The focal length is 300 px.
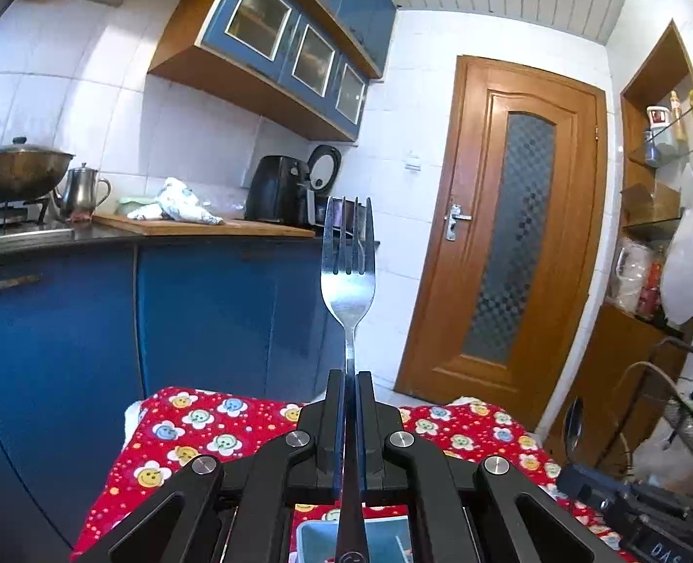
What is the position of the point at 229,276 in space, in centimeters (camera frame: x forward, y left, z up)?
(72.0, 29.2, 1.5)

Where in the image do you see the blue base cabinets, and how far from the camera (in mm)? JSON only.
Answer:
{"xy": [213, 318], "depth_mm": 698}

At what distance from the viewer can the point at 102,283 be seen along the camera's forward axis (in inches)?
16.18

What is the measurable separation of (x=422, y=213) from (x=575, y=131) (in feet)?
3.196

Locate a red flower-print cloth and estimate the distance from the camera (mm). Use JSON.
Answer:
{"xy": [203, 435], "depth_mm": 301}

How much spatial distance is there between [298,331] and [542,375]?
1237 mm

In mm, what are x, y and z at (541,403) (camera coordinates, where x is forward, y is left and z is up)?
(1269, -1040, -631)

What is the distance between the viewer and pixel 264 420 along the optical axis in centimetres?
36.0

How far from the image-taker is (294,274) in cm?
99.1

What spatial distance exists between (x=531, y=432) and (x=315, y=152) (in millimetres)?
1878

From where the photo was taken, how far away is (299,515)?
22.1 cm

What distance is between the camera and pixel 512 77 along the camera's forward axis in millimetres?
1160

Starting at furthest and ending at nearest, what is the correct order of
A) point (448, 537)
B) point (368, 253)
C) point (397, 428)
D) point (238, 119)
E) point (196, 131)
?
point (238, 119) > point (196, 131) > point (368, 253) > point (397, 428) > point (448, 537)

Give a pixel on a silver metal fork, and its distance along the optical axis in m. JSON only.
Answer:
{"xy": [348, 303], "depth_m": 0.128}

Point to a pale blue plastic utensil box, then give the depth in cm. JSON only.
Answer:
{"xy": [311, 543], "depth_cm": 12.2}

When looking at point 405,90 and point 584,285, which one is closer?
point 584,285

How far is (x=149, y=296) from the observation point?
51.4 centimetres

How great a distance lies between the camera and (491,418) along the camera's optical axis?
0.440m

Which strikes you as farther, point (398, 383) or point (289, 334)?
point (398, 383)

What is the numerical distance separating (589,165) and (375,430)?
167.7 cm

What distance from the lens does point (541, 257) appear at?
1243 millimetres
